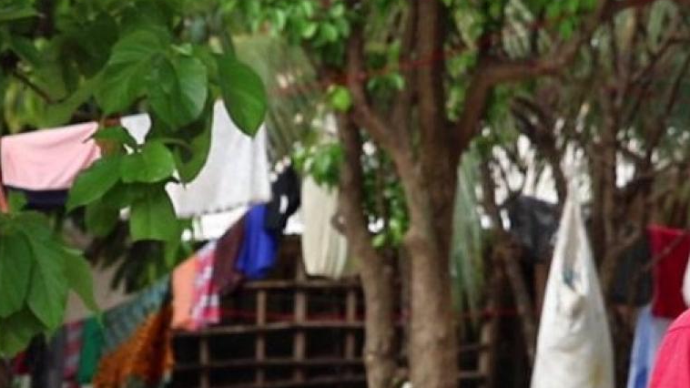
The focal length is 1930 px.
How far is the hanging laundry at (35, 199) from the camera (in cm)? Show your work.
Endpoints: (8, 188), (67, 190)
Actual span ≈ 25.9 cm
Span in pixels = √((67 - 8)² + (190 - 188)²) = 59 px
Distance = focal length × actual span / span in pixels = 1930 × 25.9 / 59 = 847.2 cm
